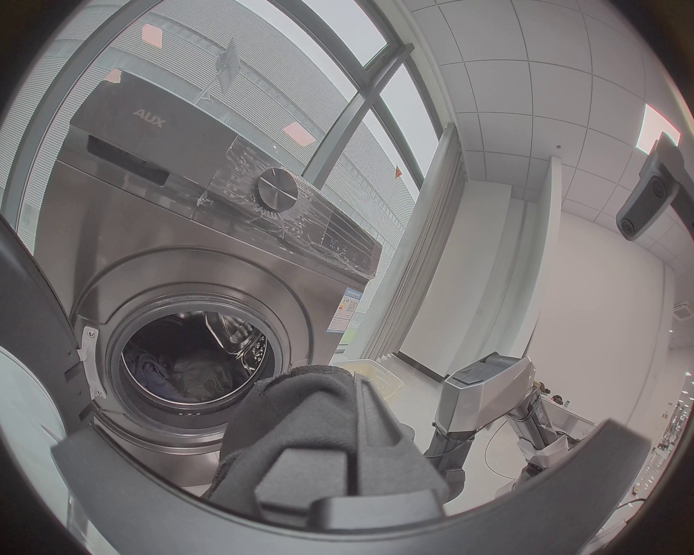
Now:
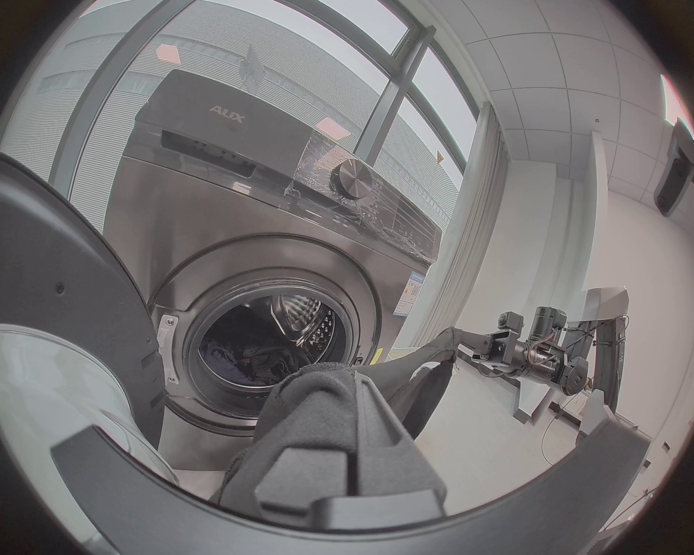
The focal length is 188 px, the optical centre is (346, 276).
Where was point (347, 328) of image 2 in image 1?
[274, 346]
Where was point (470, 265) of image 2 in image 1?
[421, 277]
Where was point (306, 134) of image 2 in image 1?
[227, 142]
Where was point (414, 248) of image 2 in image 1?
[347, 264]
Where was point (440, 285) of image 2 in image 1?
[391, 296]
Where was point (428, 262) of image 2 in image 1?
[365, 278]
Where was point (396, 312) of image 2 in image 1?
[330, 329]
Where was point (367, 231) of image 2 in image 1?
[292, 246]
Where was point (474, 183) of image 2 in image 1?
[429, 199]
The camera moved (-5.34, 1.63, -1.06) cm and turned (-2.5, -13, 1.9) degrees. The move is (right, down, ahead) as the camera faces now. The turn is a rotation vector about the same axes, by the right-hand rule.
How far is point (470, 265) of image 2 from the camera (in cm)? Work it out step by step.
Match in image 1: (421, 277)
Lens distortion: too large to triangulate
Depth ≈ 185.0 cm
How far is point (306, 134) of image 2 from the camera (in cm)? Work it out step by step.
Match in image 1: (227, 142)
Lens distortion: too large to triangulate
Depth ≈ 20.6 cm
